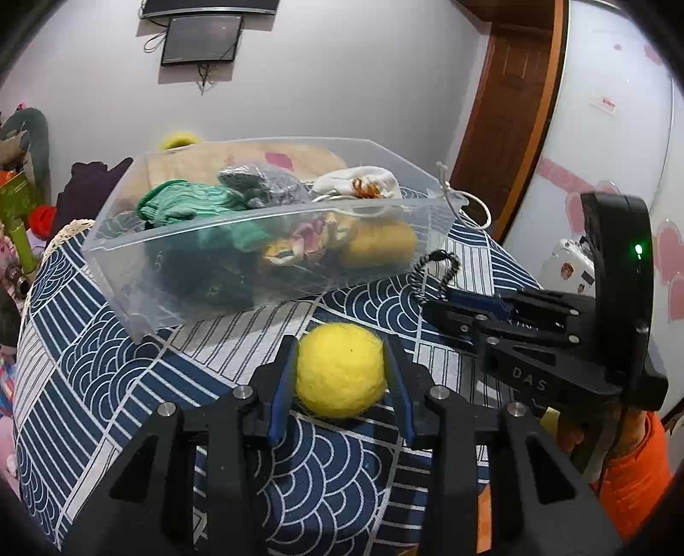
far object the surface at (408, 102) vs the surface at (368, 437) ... the surface at (408, 102)
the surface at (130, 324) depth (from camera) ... 12 centimeters
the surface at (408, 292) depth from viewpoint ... 20 centimeters
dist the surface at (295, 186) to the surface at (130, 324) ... 15 centimeters
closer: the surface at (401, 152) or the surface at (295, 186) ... the surface at (295, 186)
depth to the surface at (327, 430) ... 11 centimeters
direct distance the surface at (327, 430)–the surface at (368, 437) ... 2 centimeters
